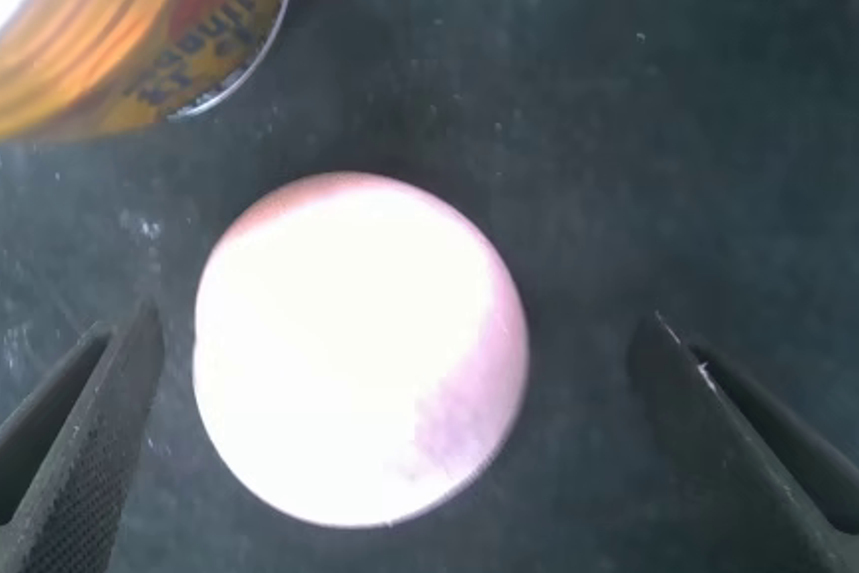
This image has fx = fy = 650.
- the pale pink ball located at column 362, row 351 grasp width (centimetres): 5.9
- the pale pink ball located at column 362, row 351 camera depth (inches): 4.2
